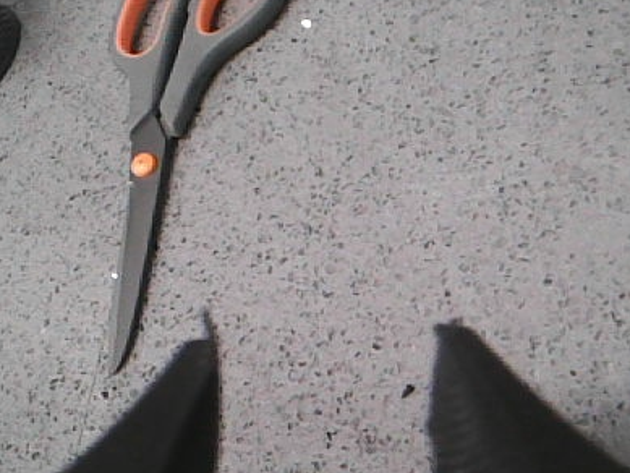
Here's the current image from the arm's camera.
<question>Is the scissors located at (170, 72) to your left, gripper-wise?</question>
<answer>yes</answer>
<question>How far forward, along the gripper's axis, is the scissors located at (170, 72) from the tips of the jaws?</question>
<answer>23.0 centimeters in the pointing direction.</answer>
